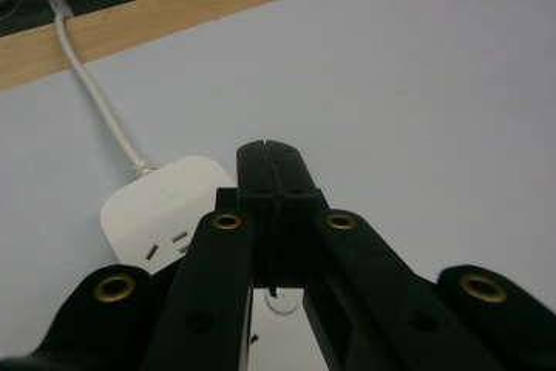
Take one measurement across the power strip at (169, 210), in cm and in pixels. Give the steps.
Actual size ≈ 6.6 cm
Edges: (112, 246), (228, 174)
Size in the image = √((228 - 112)² + (246 - 174)²) = 137 px
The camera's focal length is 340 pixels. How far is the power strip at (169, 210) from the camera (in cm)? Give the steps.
Distance = focal length · actual size / size in the image = 340 · 6.6 / 137 = 16.4 cm
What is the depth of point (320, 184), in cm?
21.4
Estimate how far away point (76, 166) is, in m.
0.211
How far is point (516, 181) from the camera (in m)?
0.226
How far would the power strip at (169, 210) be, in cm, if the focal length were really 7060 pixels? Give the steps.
Distance = focal length · actual size / size in the image = 7060 · 6.6 / 137 = 340.1 cm
